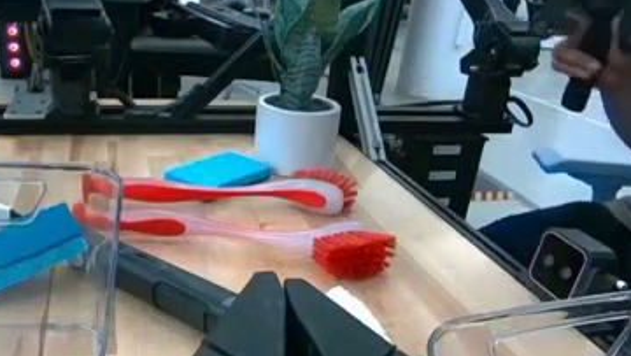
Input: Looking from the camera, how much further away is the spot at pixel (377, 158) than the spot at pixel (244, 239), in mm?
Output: 258
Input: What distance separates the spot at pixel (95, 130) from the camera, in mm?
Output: 744
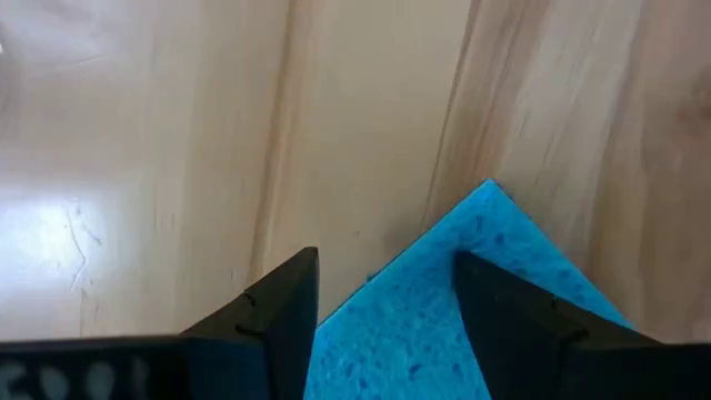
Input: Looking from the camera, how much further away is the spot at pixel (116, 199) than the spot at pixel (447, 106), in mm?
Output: 21
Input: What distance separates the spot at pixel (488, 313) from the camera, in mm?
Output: 84
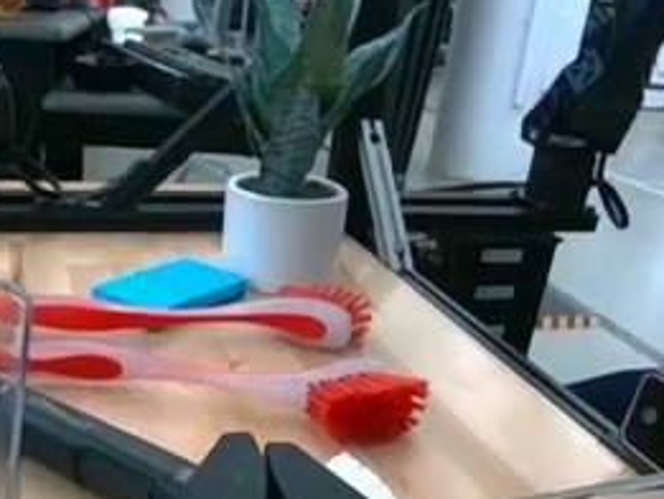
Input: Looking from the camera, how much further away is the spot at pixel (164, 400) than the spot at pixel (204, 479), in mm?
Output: 389
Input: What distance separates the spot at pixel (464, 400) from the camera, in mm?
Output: 528
